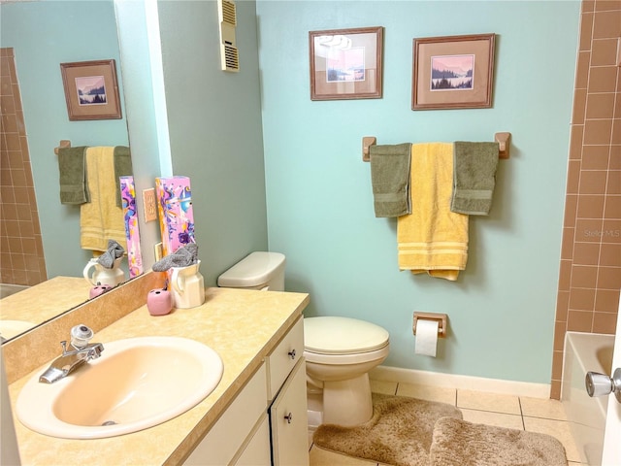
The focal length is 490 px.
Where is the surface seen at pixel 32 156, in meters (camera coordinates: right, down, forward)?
(-0.71, -0.20, 1.26)

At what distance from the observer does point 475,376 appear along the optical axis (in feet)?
8.61

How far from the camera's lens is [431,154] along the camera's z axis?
2352mm

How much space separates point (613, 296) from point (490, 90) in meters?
1.14

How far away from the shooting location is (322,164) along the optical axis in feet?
8.57

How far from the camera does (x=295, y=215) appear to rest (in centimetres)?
271

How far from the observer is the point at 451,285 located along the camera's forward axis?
255 centimetres

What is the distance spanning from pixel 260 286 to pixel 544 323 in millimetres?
1451

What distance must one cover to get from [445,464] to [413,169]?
1.31m

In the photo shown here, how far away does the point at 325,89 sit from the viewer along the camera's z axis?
251 cm

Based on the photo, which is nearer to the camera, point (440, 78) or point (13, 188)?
point (13, 188)

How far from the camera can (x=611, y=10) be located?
2.11 m

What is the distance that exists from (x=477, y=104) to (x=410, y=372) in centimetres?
144

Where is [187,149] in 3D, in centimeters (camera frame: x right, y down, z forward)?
(-48, -32, 190)

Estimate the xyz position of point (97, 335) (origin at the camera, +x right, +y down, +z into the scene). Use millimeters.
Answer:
(-622, 299, 1437)

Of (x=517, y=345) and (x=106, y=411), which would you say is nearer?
(x=106, y=411)

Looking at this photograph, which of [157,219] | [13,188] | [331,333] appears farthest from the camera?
[331,333]

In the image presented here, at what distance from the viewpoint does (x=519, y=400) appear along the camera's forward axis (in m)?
2.54

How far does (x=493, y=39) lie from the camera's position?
2.24 metres

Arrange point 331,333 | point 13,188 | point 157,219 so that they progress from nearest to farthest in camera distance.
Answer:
point 13,188
point 157,219
point 331,333

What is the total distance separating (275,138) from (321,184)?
0.36 metres

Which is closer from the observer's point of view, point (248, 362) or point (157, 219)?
point (248, 362)

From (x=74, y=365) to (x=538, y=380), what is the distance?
225 centimetres
